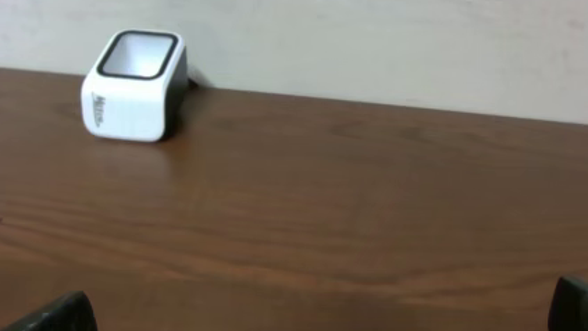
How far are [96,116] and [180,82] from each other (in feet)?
0.331

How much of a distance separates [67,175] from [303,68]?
31.1 cm

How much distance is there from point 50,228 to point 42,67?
366mm

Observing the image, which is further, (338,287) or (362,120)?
(362,120)

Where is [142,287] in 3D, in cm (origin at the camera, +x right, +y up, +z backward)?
(-10.6, -8.5, -32.1)

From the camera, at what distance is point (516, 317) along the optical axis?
0.309 m

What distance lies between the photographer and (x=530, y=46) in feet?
1.780

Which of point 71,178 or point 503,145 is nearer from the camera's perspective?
point 71,178

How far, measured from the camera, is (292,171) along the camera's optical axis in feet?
1.500

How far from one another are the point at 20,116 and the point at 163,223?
0.904 feet

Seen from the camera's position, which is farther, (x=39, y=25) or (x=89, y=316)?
(x=39, y=25)

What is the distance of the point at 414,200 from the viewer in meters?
0.424

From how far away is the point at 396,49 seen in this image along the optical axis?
56.5cm

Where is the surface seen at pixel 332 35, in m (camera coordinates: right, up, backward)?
(0.050, 0.164, -0.567)

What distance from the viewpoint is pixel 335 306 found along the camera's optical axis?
0.312 metres

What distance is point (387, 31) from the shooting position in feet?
1.822

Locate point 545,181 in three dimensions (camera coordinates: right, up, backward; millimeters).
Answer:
(266, -17, -464)

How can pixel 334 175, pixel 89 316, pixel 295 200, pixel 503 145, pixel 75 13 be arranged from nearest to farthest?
1. pixel 89 316
2. pixel 295 200
3. pixel 334 175
4. pixel 503 145
5. pixel 75 13

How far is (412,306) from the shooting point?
1.032 ft

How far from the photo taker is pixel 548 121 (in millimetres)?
591

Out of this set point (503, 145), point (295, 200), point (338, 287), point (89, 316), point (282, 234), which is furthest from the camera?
point (503, 145)

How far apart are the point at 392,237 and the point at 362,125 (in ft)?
0.676

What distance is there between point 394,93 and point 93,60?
41.1cm
